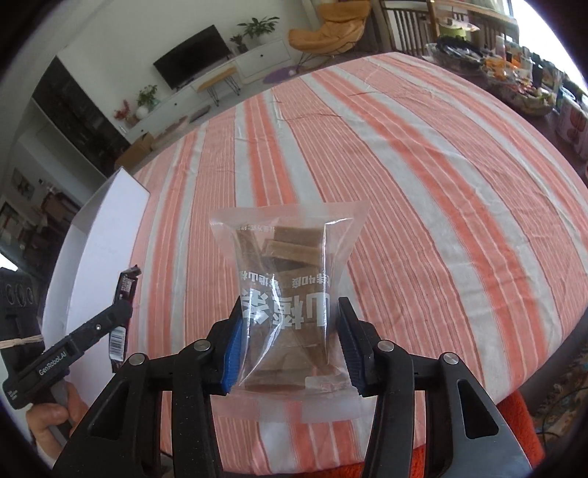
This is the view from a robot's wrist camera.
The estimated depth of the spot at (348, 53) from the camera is 1687 mm.
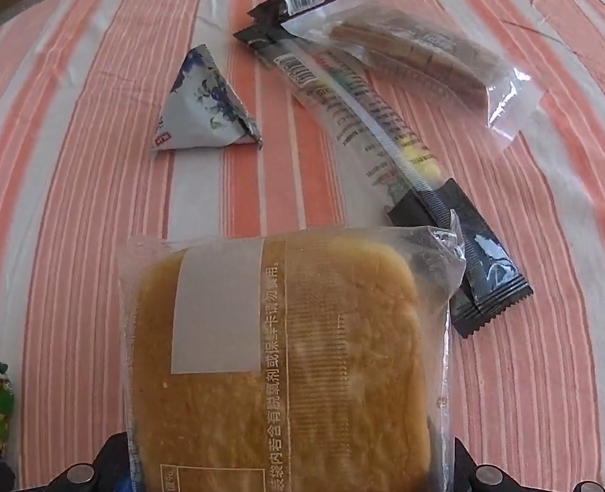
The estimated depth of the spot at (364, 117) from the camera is 171 mm.
